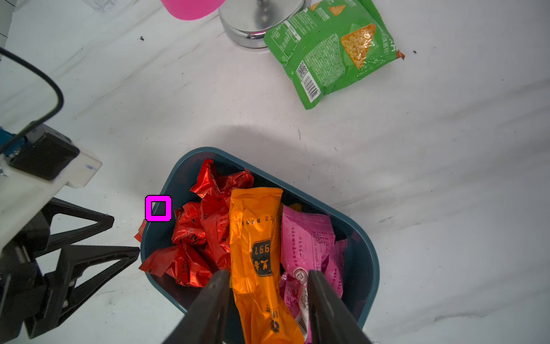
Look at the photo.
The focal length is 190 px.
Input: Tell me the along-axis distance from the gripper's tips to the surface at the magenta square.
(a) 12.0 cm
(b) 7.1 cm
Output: a
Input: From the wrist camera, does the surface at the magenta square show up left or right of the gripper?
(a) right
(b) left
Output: b
